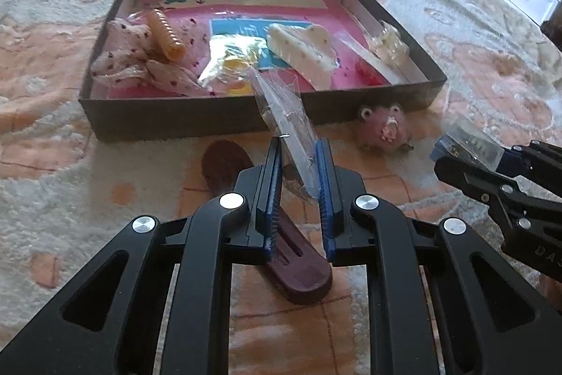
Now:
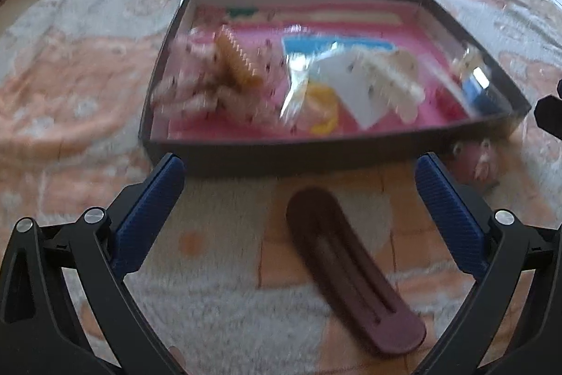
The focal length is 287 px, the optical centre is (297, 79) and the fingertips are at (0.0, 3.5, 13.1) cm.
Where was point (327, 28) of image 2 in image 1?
[254, 12]
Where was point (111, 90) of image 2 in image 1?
[59, 69]
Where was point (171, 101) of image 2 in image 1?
[108, 71]
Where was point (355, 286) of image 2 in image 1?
[264, 230]
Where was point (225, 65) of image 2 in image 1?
[154, 40]
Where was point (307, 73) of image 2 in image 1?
[229, 47]
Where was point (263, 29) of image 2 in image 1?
[194, 13]
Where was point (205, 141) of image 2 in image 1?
[131, 99]
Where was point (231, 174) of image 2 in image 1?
[157, 132]
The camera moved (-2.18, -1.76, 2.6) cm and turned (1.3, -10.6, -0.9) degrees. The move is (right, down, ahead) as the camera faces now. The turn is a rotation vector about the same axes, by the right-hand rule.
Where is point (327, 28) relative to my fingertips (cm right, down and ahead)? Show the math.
Match in image 1: (254, 12)
Lens distortion: too large to triangulate
Estimated depth ≈ 30.9 cm
Right of the camera = (x - centre x) · depth / focal length = (327 - 297) · 30.9 / 287 = 3.2 cm
Down from the camera = (y - centre y) · depth / focal length = (28 - 79) · 30.9 / 287 = -5.5 cm
From the fingertips = (right, down, depth) - fingertips = (3.2, -5.5, 30.9) - (0.0, 3.5, 13.1) = (3.2, -9.0, 17.8) cm
Between the fingers? no
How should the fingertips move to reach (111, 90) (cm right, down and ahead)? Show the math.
Match in image 1: (59, 69)
Lens distortion: too large to triangulate
Estimated depth ≈ 20.9 cm
Right of the camera ≈ -15.9 cm
Down from the camera ≈ 1.0 cm
From the fingertips = (right, down, depth) - fingertips = (-15.9, 1.0, 20.9) - (0.0, 3.5, 13.1) = (-15.9, -2.5, 7.8) cm
Between the fingers? no
